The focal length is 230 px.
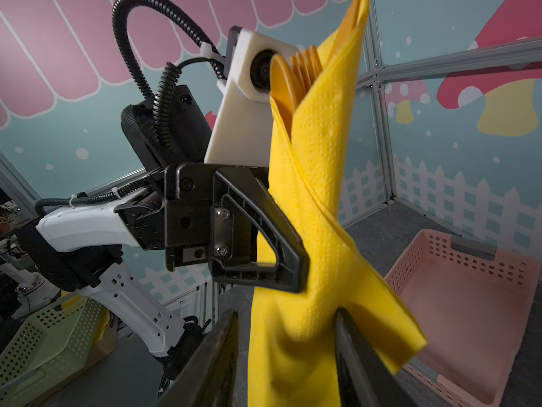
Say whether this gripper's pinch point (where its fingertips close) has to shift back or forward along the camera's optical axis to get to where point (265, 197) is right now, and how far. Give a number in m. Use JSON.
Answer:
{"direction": "forward", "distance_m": 0.018}

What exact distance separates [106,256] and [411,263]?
2.082ft

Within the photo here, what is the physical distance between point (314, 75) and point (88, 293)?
48.1 centimetres

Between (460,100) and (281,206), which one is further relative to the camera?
(460,100)

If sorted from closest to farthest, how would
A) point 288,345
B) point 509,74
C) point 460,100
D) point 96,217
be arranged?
point 288,345 < point 96,217 < point 509,74 < point 460,100

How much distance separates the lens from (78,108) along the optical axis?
0.585 meters

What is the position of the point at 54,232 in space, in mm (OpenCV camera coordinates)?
(-300, 37, 339)

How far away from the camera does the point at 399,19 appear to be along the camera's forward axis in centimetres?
55.4

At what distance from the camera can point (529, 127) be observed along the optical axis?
390 mm

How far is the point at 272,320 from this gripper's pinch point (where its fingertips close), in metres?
0.015

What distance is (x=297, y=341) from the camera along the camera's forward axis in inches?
3.62

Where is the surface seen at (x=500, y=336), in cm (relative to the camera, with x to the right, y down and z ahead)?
(41.8, 22.6, 39.3)

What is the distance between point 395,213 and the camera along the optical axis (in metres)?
0.756

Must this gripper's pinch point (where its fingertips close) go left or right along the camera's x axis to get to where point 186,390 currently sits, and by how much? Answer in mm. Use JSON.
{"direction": "left", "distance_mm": 27}

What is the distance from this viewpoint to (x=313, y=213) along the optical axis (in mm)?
81

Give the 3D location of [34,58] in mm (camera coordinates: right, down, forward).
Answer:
(-529, -307, 536)

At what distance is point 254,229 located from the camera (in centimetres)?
14.0

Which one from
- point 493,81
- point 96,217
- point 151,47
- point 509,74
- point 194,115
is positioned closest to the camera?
point 194,115

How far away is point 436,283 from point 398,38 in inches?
23.62

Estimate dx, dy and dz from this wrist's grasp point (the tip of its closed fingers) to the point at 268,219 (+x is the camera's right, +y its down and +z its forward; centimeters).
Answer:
(-0.7, -4.0, 0.4)

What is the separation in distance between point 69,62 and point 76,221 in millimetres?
456

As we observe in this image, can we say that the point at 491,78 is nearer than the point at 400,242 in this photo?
Yes

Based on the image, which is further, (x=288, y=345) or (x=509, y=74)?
(x=509, y=74)

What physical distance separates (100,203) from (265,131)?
0.272 metres

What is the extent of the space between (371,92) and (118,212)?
76.4 centimetres

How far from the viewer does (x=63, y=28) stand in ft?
1.729

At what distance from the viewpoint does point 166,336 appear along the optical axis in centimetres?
45.3
